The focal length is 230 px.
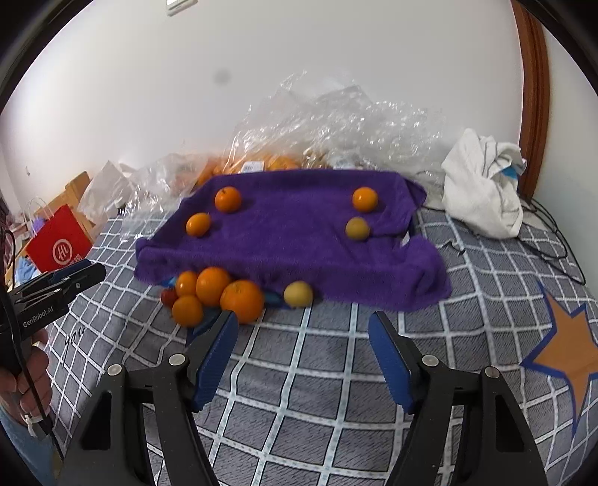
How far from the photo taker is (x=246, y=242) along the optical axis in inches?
11.26

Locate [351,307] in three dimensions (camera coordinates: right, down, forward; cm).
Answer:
(4.5, 4.8, 20.4)

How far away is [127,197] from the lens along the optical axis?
0.48m

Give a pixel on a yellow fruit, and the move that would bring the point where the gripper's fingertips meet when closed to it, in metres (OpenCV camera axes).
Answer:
(298, 294), offset (-0.005, -0.002, 0.072)

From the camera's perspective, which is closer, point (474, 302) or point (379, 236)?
point (474, 302)

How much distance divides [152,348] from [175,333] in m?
0.03

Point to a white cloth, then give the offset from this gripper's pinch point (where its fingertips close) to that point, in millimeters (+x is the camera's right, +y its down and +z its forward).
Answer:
(482, 187), offset (225, -121, 87)

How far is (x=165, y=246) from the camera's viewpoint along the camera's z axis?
0.907 feet

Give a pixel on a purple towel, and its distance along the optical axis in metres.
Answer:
[299, 232], 0.287 metres

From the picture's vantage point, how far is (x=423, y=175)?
0.36 meters

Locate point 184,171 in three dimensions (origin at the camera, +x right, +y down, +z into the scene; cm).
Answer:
(-25.4, -18.0, 42.6)

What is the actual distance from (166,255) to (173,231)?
0.244 ft

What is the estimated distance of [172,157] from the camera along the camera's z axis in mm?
423

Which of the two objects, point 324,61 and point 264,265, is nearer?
point 264,265

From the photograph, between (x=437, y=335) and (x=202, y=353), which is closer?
(x=202, y=353)

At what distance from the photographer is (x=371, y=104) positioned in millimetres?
375

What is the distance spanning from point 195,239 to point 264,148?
245 millimetres

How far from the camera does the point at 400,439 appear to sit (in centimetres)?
11.0

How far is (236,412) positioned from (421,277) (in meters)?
0.19

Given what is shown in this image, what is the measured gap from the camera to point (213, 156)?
18.71 inches
